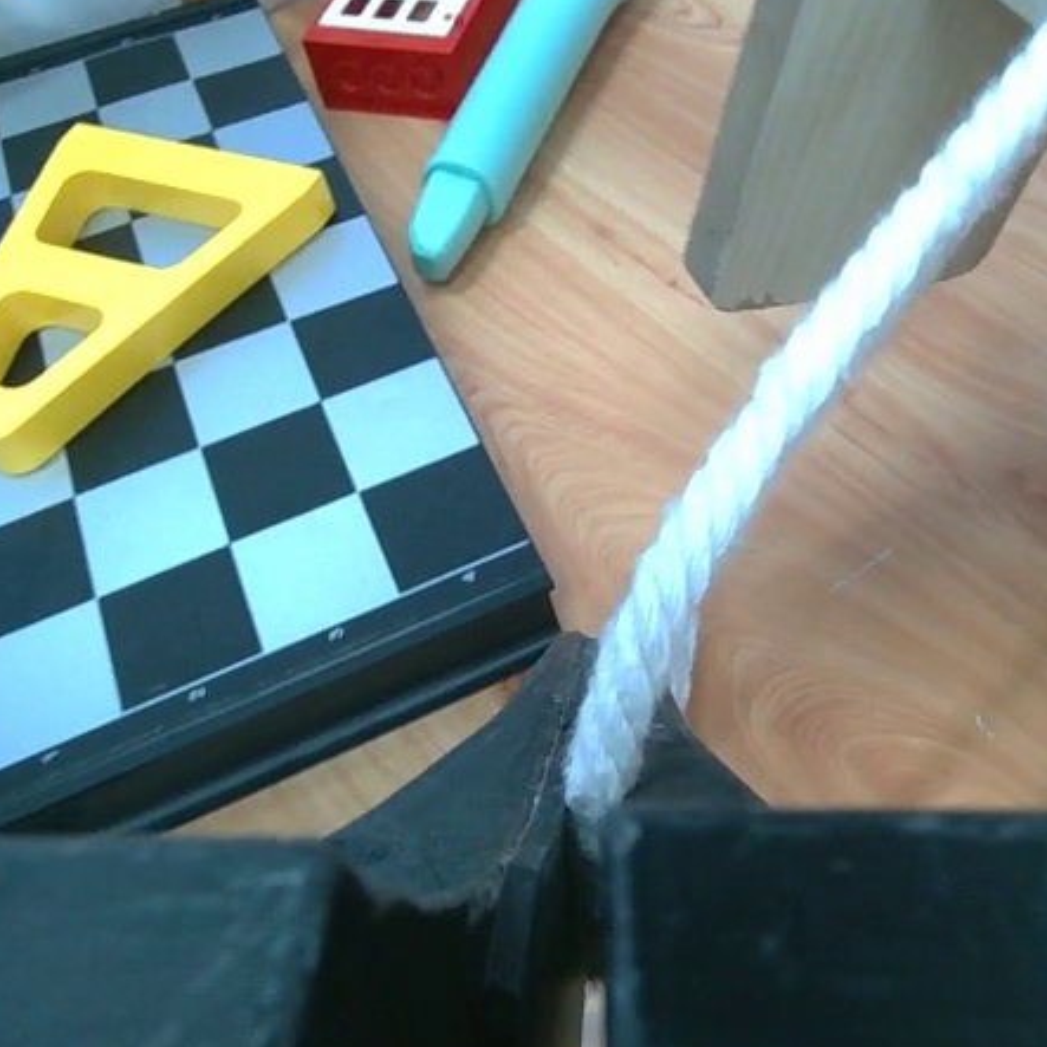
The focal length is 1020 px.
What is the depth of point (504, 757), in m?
0.098
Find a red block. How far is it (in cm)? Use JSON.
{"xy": [400, 36], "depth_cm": 39.4}
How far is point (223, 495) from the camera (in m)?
0.273
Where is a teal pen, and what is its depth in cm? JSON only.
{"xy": [518, 74], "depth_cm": 38.0}
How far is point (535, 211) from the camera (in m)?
0.385
